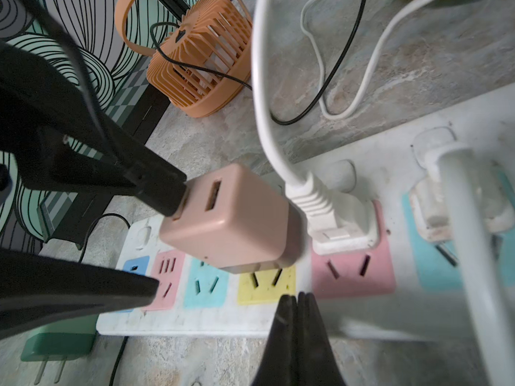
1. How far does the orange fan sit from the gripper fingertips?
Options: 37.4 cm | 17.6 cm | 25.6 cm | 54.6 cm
25.6 cm
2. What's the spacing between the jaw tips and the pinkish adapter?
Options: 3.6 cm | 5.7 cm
3.6 cm
